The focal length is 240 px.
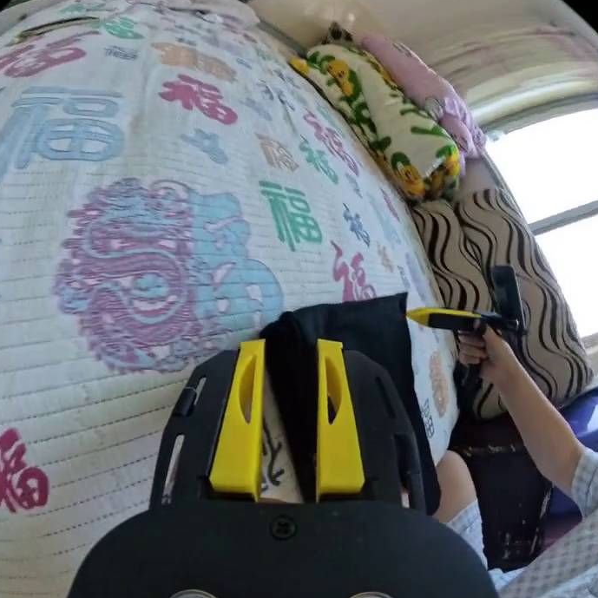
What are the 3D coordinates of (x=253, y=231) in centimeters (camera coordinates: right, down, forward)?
(-4.8, -7.5, 26.1)

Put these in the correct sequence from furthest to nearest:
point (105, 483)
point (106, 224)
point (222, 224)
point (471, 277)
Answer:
point (471, 277) > point (222, 224) > point (106, 224) > point (105, 483)

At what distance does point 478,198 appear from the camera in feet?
3.208

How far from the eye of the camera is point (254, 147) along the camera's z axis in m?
0.328

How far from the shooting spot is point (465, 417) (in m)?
0.879

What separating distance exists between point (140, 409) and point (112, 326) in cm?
5.8

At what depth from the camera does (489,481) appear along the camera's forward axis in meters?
0.515

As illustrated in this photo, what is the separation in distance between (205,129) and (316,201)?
20.0 centimetres

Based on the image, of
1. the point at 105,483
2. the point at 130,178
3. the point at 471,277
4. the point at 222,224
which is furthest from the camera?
the point at 471,277

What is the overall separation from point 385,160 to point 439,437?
1.086 meters

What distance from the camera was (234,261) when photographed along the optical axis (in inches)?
9.00

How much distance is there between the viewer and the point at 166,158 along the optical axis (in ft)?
0.691

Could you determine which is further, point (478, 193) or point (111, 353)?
point (478, 193)

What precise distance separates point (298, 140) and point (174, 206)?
0.353 m

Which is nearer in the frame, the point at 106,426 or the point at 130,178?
the point at 106,426

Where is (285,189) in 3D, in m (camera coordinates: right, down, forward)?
(-0.019, -0.158, 0.337)

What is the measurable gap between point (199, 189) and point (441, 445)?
0.719 meters

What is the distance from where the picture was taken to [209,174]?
0.806 ft

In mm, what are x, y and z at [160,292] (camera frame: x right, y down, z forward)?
(-104, -7, 166)

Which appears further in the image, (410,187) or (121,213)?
(410,187)

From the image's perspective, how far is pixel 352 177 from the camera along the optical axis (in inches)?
23.07

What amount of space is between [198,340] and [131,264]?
7.8cm

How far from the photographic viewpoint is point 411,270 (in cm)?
68.7
